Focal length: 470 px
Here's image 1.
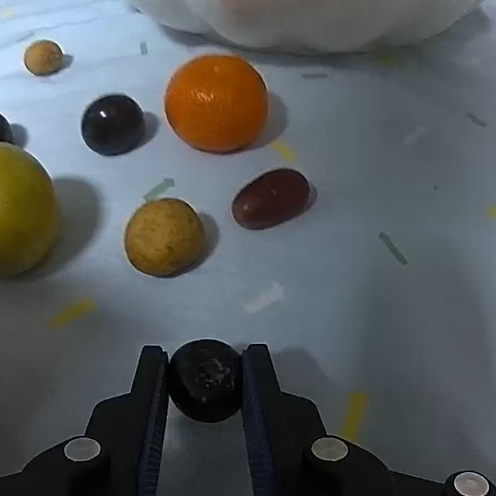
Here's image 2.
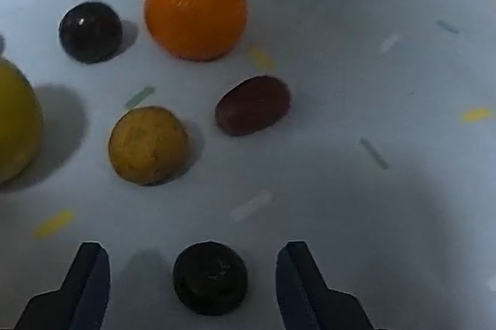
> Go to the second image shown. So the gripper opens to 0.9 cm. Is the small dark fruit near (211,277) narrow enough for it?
no
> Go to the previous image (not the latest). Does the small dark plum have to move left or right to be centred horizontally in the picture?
right
